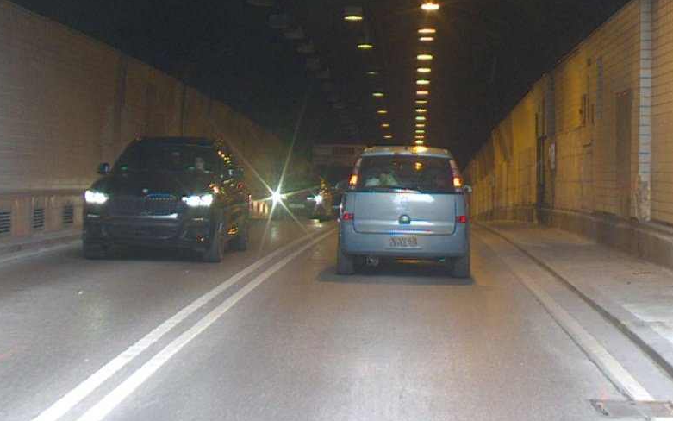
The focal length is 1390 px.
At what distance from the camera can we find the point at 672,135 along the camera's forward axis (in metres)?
18.5

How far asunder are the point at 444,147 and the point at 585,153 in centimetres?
1009

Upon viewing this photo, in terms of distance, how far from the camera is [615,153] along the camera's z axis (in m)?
22.8

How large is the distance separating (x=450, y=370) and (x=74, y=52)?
60.1 feet

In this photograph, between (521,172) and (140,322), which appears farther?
(521,172)

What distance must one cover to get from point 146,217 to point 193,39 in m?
17.1

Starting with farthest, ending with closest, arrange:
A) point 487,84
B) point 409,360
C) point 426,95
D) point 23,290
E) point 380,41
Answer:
point 426,95 > point 487,84 > point 380,41 > point 23,290 > point 409,360

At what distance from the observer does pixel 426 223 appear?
651 inches

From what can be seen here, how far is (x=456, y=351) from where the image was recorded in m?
10.7

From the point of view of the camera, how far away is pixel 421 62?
154 ft

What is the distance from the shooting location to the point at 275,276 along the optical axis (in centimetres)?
1727

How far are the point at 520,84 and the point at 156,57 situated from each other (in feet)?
43.3

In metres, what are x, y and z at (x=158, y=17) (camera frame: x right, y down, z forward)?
(-3.92, -4.06, 30.84)

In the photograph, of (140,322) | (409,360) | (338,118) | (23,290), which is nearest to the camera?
(409,360)

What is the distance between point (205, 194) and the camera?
62.3ft

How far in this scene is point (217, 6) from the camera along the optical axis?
32.1 metres

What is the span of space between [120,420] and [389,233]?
890 centimetres

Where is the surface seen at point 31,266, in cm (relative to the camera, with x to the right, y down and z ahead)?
(-388, 67, 1802)

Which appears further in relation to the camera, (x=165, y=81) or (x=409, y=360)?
(x=165, y=81)

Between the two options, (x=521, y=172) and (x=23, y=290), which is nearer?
(x=23, y=290)

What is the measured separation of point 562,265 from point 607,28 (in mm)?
6550

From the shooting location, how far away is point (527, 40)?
33475 mm

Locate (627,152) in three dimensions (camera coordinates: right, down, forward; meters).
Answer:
(4.53, -0.86, 21.41)
